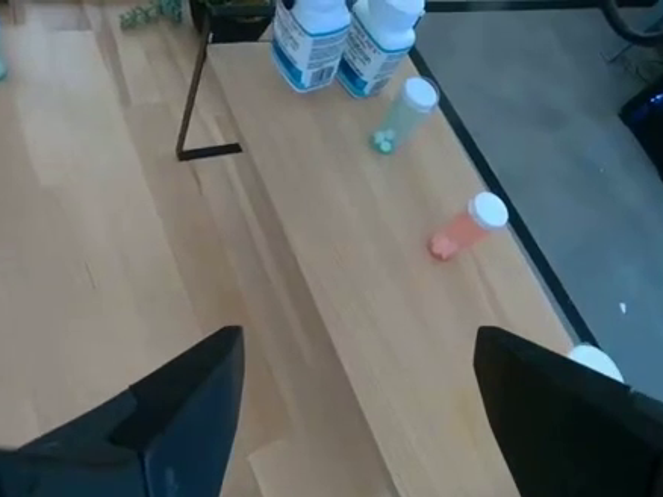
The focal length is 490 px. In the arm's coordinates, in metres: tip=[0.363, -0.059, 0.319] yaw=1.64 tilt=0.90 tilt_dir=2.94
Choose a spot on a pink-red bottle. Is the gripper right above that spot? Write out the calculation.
Pink-red bottle: pixel (483, 217)
Going straight down, the gripper lands at: (185, 478)
Gap right in the image ≈ 0.155 m
Gap up in the image ≈ 0.148 m
Image right, in the arm's axes = (cos(yaw), sin(yaw)) = (cos(1.64), sin(1.64)) = (-0.069, 0.998)
Image up, in the arm's axes = (-sin(yaw), cos(yaw)) = (-0.998, -0.069)
Move = gap right × image right + gap up × image up = 0.155 × (-0.069, 0.998) + 0.148 × (-0.998, -0.069) = (-0.158, 0.144) m
Target = tip + move = (0.363, -0.059) + (-0.158, 0.144) = (0.205, 0.085) m
Length of the move = √((-0.158)² + 0.144²) = 0.214 m
Lined up (within 0.02 m)? 0.214 ≥ 0.02, so no
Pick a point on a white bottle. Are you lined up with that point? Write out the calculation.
White bottle: pixel (312, 23)
Going straight down, the gripper lands at: (185, 478)
Gap right in the image ≈ 0.026 m
Gap up in the image ≈ 0.258 m
Image right, in the arm's axes = (cos(yaw), sin(yaw)) = (cos(1.64), sin(1.64)) = (-0.069, 0.998)
Image up, in the arm's axes = (-sin(yaw), cos(yaw)) = (-0.998, -0.069)
Move = gap right × image right + gap up × image up = 0.026 × (-0.069, 0.998) + 0.258 × (-0.998, -0.069) = (-0.259, 0.008) m
Target = tip + move = (0.363, -0.059) + (-0.259, 0.008) = (0.104, -0.051) m
Length of the move = √((-0.259)² + 0.008²) = 0.259 m
Lined up (within 0.02 m)? 0.259 ≥ 0.02, so no
